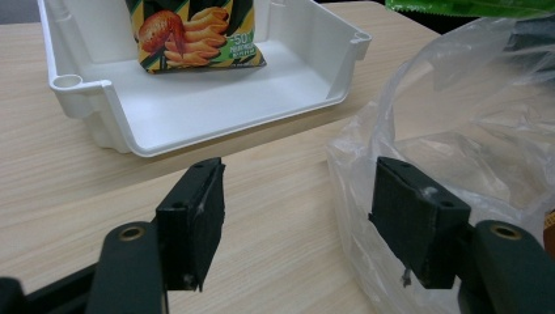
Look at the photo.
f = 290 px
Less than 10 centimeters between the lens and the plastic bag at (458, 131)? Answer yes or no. no
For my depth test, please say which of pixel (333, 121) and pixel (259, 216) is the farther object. The more distant is pixel (333, 121).
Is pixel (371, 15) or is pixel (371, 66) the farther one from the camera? It's pixel (371, 15).
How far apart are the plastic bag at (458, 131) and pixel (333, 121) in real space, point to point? About 13.6 centimeters.
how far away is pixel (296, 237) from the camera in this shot The depth is 21.9 centimeters.
